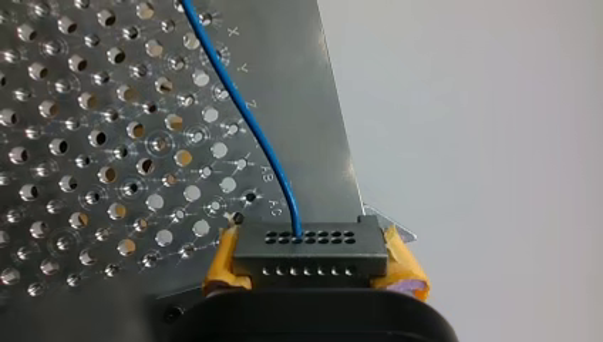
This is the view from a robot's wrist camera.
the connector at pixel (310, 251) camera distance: 12 cm
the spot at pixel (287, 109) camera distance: 24 cm
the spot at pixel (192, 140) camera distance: 24 cm
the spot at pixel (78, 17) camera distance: 23 cm
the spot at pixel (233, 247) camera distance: 13 cm
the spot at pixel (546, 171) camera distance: 29 cm
